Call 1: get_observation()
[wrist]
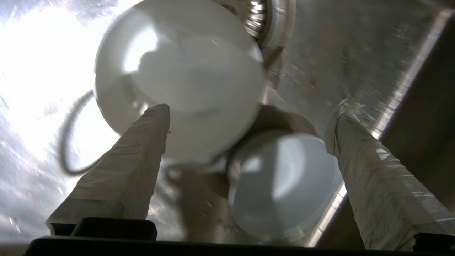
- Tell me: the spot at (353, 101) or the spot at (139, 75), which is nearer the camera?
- The spot at (139, 75)
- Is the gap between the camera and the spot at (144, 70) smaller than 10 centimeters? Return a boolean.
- False
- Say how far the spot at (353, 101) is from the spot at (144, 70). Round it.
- Approx. 25 centimeters
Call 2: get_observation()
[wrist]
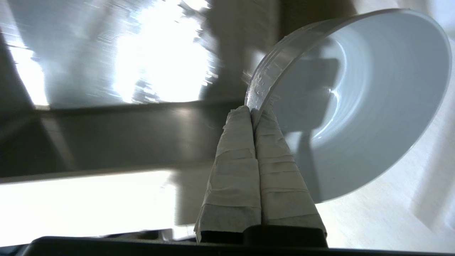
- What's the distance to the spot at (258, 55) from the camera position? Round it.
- Approx. 44 centimeters
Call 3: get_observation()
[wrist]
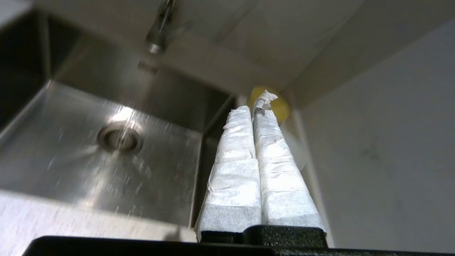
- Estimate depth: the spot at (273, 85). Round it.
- Approx. 74 centimeters
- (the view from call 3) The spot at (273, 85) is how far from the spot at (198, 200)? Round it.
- Approx. 42 centimeters
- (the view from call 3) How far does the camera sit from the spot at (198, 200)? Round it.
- Approx. 63 centimeters
